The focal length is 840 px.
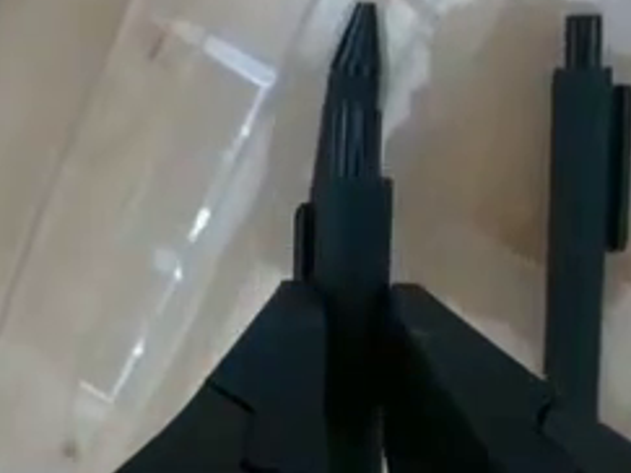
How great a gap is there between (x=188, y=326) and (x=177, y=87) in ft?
0.168

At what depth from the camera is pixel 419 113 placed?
16.3 cm

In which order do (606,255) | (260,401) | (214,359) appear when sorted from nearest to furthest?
(260,401) < (606,255) < (214,359)

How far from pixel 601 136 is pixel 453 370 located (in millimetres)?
86

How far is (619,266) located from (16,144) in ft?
0.420

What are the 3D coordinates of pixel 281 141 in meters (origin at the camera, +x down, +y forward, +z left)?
(-0.019, 0.170, 0.007)

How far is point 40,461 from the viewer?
7.77 inches

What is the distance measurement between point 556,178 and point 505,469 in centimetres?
10.1

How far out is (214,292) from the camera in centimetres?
18.0

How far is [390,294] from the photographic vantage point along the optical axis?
0.334ft

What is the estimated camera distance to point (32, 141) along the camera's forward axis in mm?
182

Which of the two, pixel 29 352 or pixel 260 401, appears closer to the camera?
pixel 260 401

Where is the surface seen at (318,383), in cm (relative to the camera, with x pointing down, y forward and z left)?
(1.3, 7.8, 0.0)

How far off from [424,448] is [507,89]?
94 mm

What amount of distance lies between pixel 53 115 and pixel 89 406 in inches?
2.60

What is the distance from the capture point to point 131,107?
0.577 feet

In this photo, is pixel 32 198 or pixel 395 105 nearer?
pixel 395 105

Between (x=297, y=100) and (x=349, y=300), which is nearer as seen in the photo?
(x=349, y=300)

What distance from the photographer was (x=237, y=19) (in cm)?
16.7

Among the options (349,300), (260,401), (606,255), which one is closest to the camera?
(260,401)

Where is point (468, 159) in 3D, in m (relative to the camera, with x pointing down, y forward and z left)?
(-0.015, 0.163, -0.029)

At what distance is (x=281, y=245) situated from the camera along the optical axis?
0.175 meters

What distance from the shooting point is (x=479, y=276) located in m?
0.167
